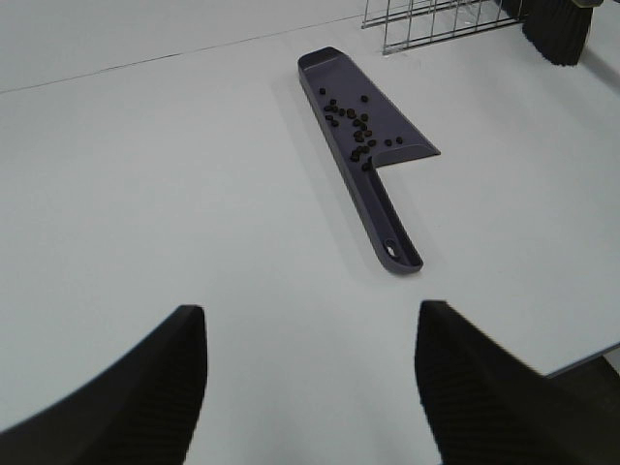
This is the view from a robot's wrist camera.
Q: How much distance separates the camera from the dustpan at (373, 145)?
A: 51.9cm
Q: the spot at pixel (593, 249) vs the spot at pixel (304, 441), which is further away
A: The spot at pixel (593, 249)
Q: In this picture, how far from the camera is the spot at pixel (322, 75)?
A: 60.3cm
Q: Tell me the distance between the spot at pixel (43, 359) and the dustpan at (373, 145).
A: 36.4cm
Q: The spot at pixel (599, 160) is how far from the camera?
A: 49.2cm
